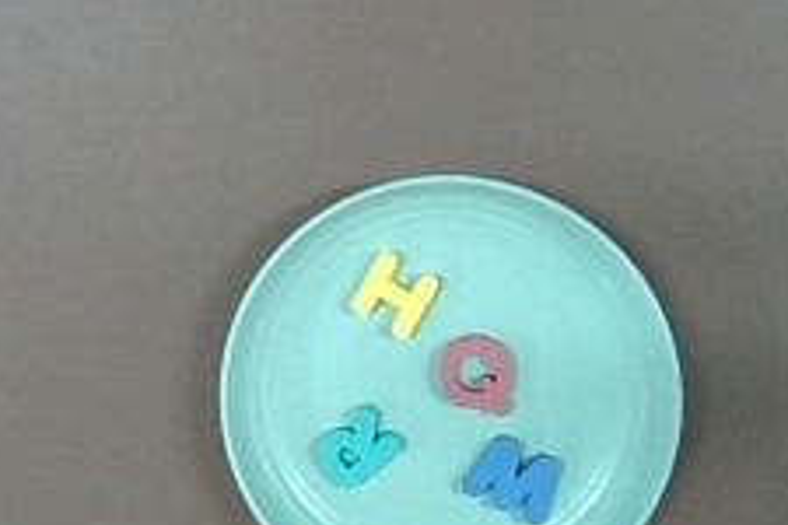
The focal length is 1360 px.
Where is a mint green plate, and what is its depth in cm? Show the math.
Pixel: (379, 516)
Edges: (222, 399), (681, 399)
Apparent size = 681 - 222 = 459 px
True size ≈ 19.8 cm
Distance from the camera = focal length · true size / apparent size = 1360 · 19.8 / 459 = 58.7 cm
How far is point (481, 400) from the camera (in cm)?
60.7
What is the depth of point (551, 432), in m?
0.61
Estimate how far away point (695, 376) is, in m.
0.60
